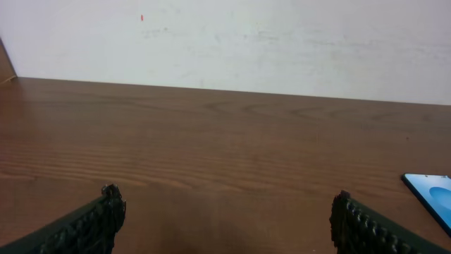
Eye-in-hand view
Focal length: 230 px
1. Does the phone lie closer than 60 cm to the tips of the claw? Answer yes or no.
yes
